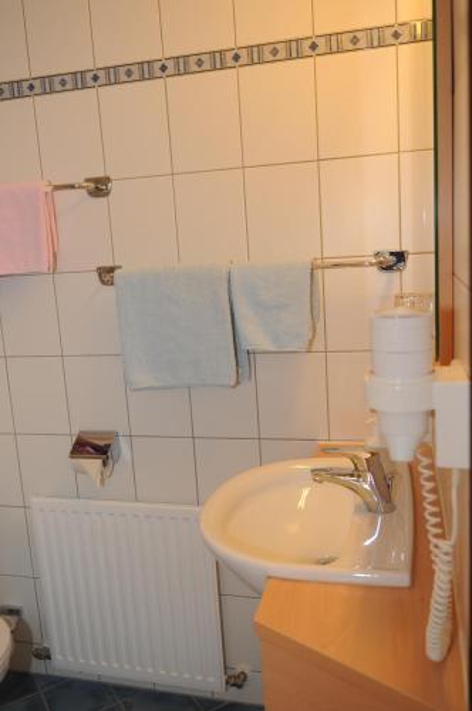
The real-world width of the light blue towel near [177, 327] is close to 0.30 m.
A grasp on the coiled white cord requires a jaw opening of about 0.04 m.
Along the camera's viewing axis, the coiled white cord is 1.56 m out.
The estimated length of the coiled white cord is 0.35 m.
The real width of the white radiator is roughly 0.56 m.
